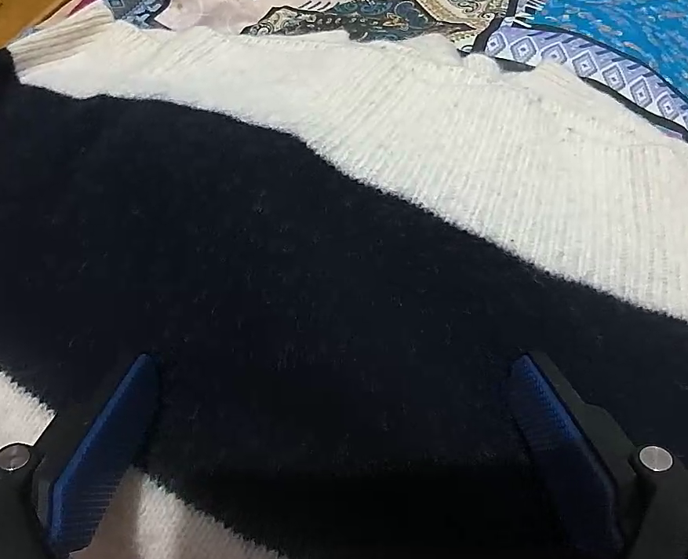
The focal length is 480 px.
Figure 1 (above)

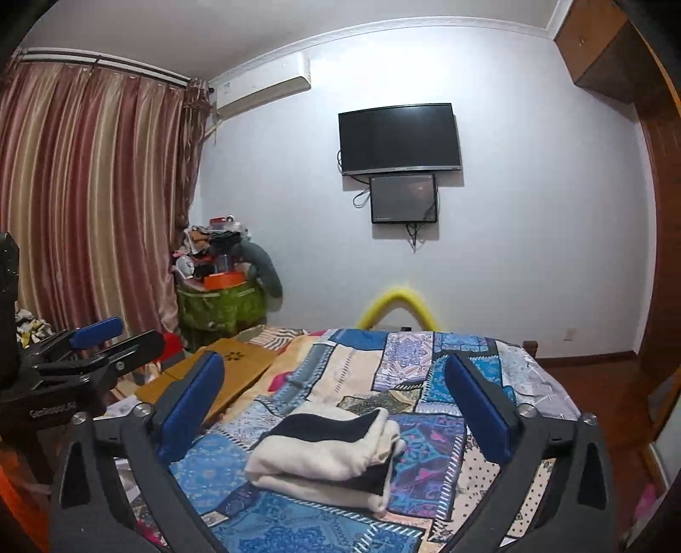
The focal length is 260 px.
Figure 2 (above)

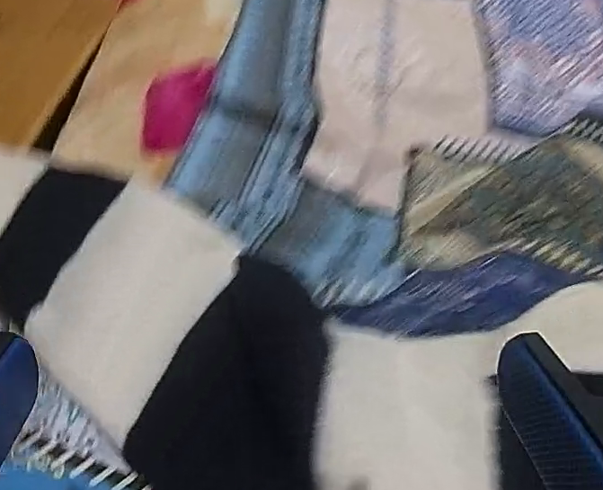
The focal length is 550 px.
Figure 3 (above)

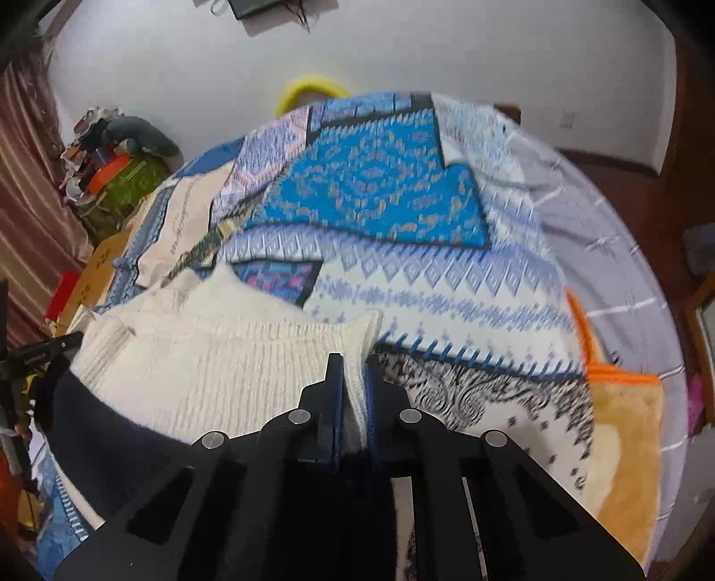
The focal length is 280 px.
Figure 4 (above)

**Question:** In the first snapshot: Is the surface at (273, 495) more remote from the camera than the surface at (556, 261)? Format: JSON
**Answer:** {"estimate": false}

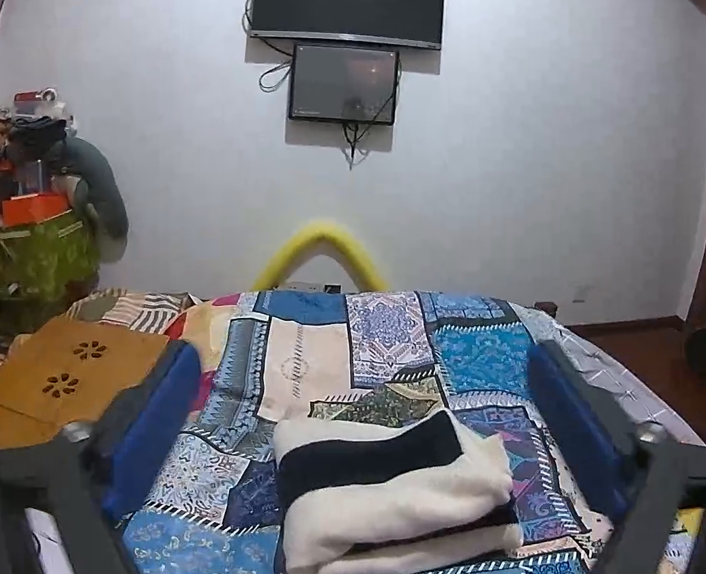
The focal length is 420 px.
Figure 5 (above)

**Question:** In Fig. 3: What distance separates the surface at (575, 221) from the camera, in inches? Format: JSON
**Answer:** {"estimate_in": 14.7}

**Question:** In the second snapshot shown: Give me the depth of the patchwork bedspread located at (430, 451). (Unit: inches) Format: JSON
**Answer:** {"estimate_in": 14.8}

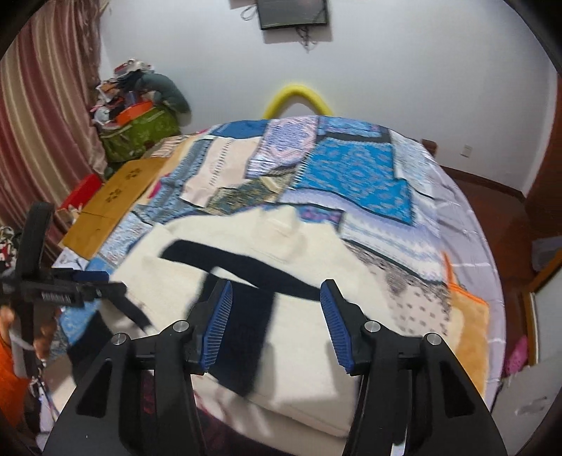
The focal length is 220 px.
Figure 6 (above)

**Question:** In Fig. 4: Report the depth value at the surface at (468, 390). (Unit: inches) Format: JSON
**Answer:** {"estimate_in": 6.0}

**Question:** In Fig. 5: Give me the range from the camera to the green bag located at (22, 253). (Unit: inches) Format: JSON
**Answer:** {"estimate_in": 45.1}

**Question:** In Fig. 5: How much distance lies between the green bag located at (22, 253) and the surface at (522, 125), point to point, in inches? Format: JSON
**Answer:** {"estimate_in": 79.6}

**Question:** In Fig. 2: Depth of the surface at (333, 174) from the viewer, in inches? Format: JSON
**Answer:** {"estimate_in": 64.2}

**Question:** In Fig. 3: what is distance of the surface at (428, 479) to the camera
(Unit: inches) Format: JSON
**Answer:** {"estimate_in": 8.4}

